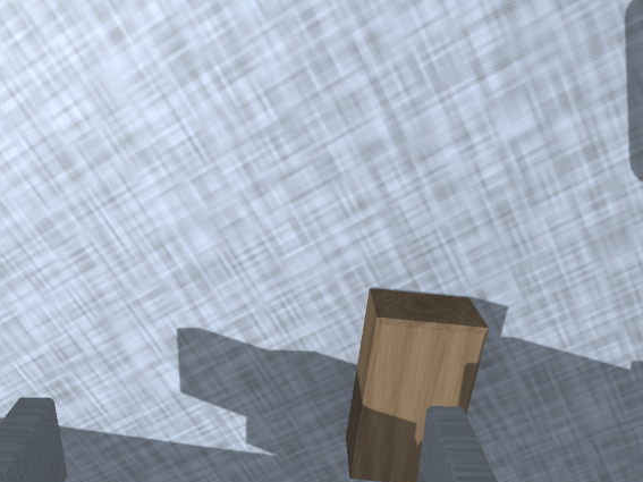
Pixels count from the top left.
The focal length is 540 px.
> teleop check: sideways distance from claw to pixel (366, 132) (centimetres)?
right 3.0
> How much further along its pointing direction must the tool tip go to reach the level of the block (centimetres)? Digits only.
2.3
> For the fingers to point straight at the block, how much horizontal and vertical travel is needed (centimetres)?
right 4.2; up 0.1
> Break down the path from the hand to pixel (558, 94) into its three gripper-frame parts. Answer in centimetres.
right 7.6; up 7.0; forward 4.4
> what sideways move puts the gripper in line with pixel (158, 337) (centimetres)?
left 2.9
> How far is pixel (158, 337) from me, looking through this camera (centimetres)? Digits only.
16.4
